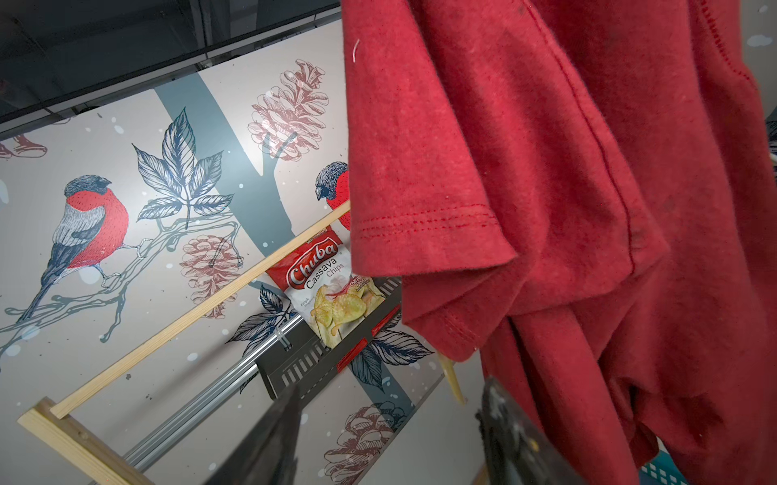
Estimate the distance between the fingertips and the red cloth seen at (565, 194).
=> 4.0 inches
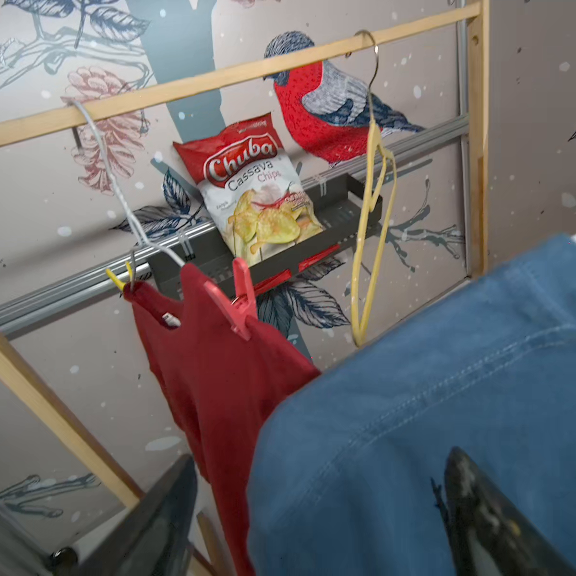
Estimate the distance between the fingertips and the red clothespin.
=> 4.9 inches
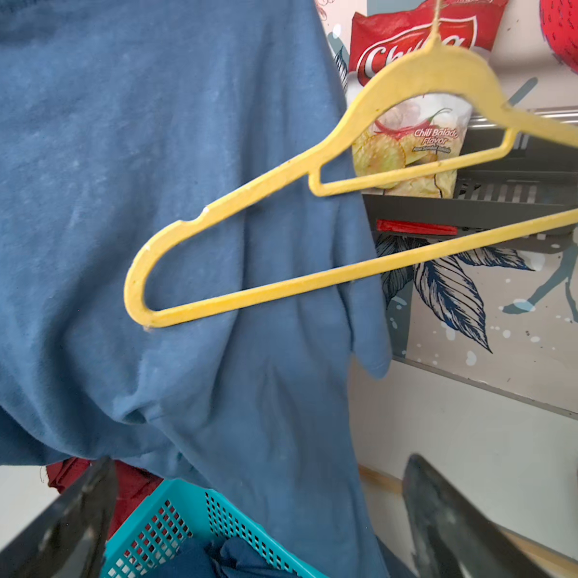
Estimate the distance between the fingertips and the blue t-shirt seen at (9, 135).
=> 7.6 inches
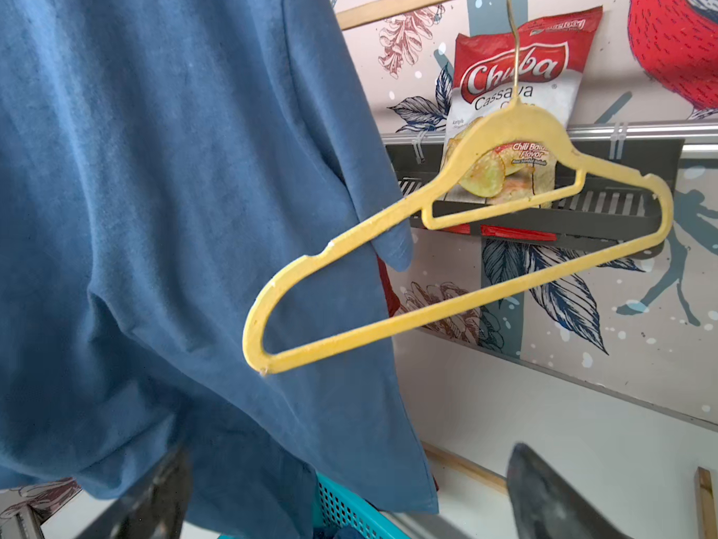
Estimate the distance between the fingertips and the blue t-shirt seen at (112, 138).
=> 6.5 inches
